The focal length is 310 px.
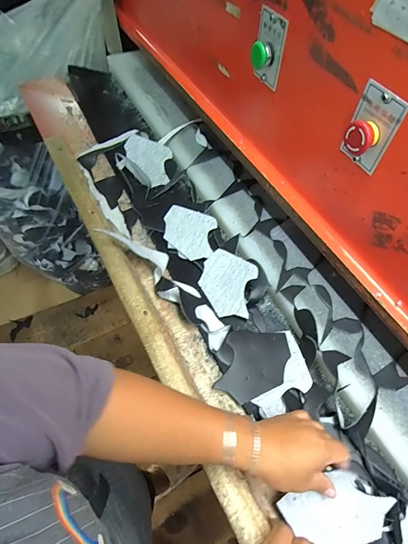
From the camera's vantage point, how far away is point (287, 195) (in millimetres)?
544

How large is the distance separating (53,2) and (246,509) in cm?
109.4

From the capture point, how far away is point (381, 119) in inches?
13.64

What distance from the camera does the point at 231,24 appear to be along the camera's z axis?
23.51 inches

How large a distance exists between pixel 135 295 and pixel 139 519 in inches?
15.62

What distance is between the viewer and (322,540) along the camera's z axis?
346mm

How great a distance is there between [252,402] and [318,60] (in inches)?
18.25

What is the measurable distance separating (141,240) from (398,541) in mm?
577

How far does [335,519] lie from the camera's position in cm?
35.8

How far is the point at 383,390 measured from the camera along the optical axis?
1.408 ft

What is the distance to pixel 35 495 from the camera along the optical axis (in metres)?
0.211

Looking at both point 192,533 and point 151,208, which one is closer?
point 151,208

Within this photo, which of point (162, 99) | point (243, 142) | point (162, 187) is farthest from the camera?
point (162, 99)

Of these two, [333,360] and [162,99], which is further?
[162,99]

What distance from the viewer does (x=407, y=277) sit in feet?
1.314

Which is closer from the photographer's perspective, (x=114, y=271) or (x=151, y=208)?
(x=114, y=271)

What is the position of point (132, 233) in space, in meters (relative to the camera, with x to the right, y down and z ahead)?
(-0.131, -0.071, 0.601)

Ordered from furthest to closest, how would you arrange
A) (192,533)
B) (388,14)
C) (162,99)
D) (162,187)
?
(192,533), (162,99), (162,187), (388,14)

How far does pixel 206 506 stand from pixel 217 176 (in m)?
1.099

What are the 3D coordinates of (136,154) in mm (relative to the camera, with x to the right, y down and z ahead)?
(-143, -257, 704)

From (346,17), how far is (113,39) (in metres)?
0.787

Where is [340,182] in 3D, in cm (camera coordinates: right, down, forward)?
(19.7, -12.7, 43.6)

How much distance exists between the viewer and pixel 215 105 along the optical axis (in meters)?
0.764
